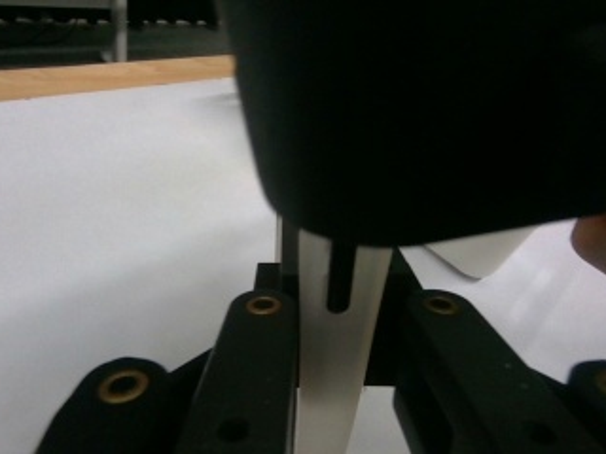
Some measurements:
Find the distance between point (231, 244) and point (315, 279). Use cm. -> 19.5 cm
Which one is farther, camera-wise: point (425, 356) or point (231, 244)? -> Point (231, 244)
Which is closer: point (209, 125), point (315, 279)? -> Point (315, 279)
What's the length of the vector from point (425, 356) to point (209, 125)? Use cm. -> 34.7 cm
Point (150, 335) — depth? Use cm. -> 21.4 cm
Give the depth of point (154, 373) relative to the camera. Use cm. -> 7.3 cm
How far back from the lens is point (46, 23)? Use cm. -> 183.3 cm
